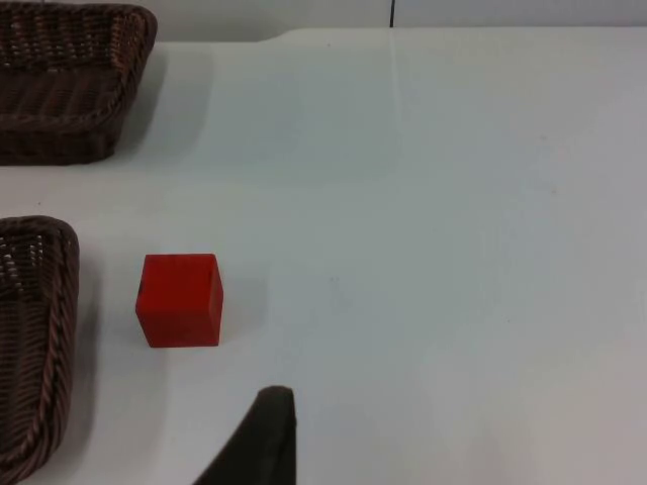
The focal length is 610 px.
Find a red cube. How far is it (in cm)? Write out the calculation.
Position in the image: (179, 298)
Edges: (179, 254), (179, 347)
Span in pixels = 347 - 254 = 93 px
True span ≈ 6.6 cm
Depth = focal length × true span / span in pixels = 610 × 6.6 / 93 = 43.3 cm
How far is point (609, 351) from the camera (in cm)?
43.6
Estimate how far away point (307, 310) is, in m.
0.462
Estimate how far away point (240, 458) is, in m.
0.083
